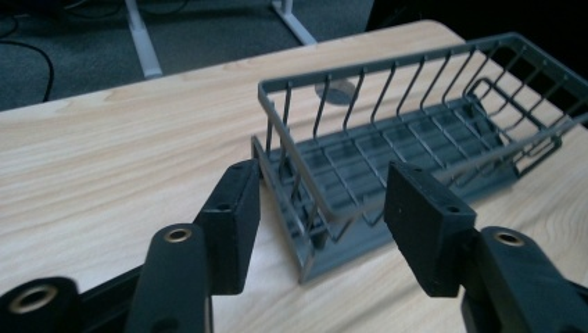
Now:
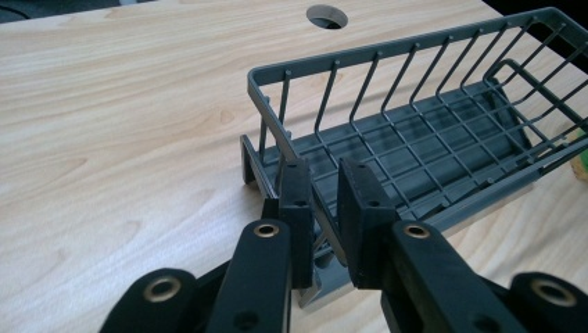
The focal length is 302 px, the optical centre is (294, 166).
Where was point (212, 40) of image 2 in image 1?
[215, 125]
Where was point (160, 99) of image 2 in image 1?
[156, 200]
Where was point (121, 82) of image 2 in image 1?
[115, 180]
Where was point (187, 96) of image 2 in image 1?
[186, 196]
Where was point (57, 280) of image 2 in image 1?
out of view
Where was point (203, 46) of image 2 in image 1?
[205, 132]
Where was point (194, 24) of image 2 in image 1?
[197, 105]
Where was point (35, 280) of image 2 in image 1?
out of view
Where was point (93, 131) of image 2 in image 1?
[81, 244]
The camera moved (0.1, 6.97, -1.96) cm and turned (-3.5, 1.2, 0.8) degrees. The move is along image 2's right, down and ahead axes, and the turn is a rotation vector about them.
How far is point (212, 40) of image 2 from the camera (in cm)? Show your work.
Match in image 1: (215, 125)
Lens distortion: small
Without the rotation = (215, 125) rotated by (3.5, -1.2, -0.8) degrees = (207, 107)
Disparity in y = 107 - 40 = 67 px
Pixels from centre = 107 - 166 = -59 px
Depth = (focal length × move down - pixels from centre × move ahead) / disparity = (302 × 6.97 - (-59) × (-1.96)) / 67 = (2104.94 - 115.64) / 67 = 1989.3 / 67 = 29.7 cm
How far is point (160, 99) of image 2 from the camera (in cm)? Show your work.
Match in image 1: (156, 200)
Lens distortion: small
Without the rotation = (156, 200) rotated by (3.5, -1.2, -0.8) degrees = (149, 184)
Disparity in y = 184 - 99 = 85 px
Pixels from centre = 184 - 166 = 18 px
Depth = (focal length × move down - pixels from centre × move ahead) / disparity = (302 × 6.97 - 18 × (-1.96)) / 85 = (2104.94 - (-35.28)) / 85 = 2140.22 / 85 = 25.2 cm
